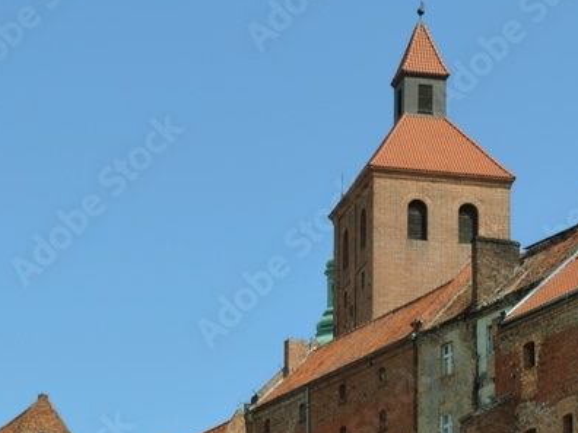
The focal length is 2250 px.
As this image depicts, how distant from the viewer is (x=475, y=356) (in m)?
66.9

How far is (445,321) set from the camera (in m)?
69.2

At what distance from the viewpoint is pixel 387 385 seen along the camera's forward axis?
71.7 metres

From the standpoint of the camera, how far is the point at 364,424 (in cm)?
7269

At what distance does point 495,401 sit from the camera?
63.5 metres

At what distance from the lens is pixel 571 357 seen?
199 feet

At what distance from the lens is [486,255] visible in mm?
69193

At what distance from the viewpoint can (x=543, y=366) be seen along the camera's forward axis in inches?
2441

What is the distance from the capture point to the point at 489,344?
217ft
